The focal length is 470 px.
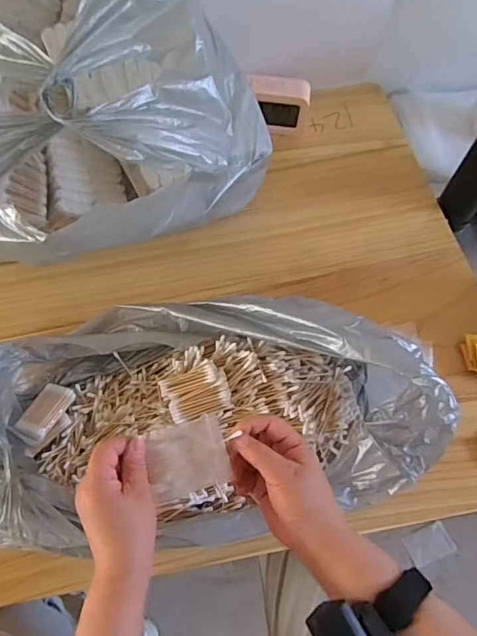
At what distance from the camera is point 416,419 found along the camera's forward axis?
0.495 meters

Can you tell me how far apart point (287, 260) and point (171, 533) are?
452mm

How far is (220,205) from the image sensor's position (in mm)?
753

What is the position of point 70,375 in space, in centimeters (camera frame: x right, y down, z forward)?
(-23.1, 8.0, 63.0)

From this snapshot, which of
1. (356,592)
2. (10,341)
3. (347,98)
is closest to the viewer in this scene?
(356,592)

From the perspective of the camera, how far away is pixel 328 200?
2.726ft

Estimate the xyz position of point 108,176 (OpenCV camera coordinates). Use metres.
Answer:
(-0.196, -0.206, 0.710)

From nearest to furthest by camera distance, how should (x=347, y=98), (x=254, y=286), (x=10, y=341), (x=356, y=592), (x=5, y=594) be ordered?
(x=356, y=592) < (x=5, y=594) < (x=10, y=341) < (x=254, y=286) < (x=347, y=98)

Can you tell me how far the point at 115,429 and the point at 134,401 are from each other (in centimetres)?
4.7

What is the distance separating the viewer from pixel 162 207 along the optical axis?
540mm

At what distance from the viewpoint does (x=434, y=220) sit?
829 mm

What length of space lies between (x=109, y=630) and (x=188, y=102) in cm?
55.1

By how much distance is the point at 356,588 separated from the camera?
375mm

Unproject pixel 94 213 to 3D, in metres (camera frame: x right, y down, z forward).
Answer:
(-0.144, -0.101, 0.468)

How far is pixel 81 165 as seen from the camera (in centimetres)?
68.3

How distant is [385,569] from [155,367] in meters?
0.374

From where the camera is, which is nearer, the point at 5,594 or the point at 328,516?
the point at 328,516

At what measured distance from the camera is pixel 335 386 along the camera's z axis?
0.602 metres

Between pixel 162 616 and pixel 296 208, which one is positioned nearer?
pixel 296 208

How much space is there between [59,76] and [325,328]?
1.291ft

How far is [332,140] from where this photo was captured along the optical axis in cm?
89.9

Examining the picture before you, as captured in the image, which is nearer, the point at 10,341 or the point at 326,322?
the point at 326,322

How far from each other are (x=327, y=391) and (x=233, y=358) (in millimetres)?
123
